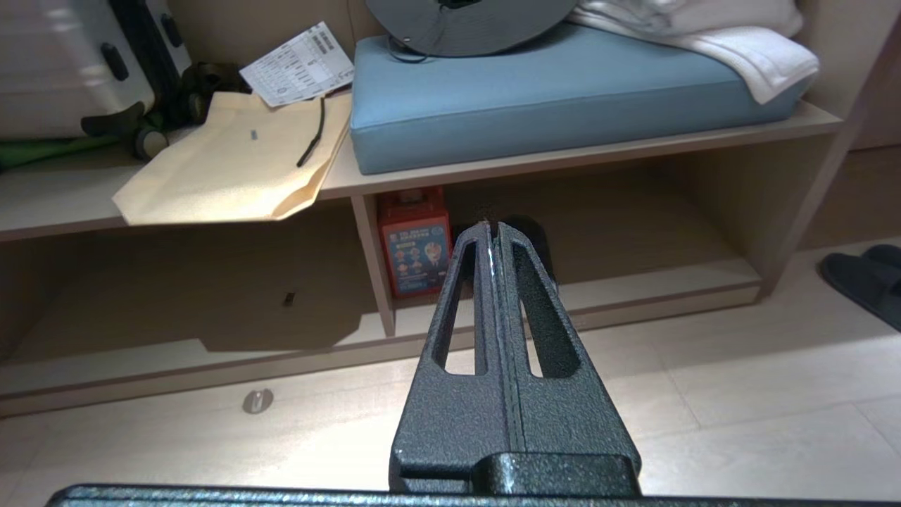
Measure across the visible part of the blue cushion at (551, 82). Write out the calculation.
Physical size ≈ 57.2 cm
Edge pixels: (352, 108), (717, 61)
Apparent size = √((717 − 352)² + (108 − 61)²) = 368 px
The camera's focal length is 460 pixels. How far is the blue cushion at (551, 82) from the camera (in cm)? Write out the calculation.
Depth = focal length × physical size ÷ apparent size = 460 × 57.2 ÷ 368 = 71.5 cm
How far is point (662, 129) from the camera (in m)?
0.73
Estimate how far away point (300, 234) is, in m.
1.18
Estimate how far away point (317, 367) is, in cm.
93.9
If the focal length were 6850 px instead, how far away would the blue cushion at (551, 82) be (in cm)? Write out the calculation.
Depth = focal length × physical size ÷ apparent size = 6850 × 57.2 ÷ 368 = 1064.7 cm
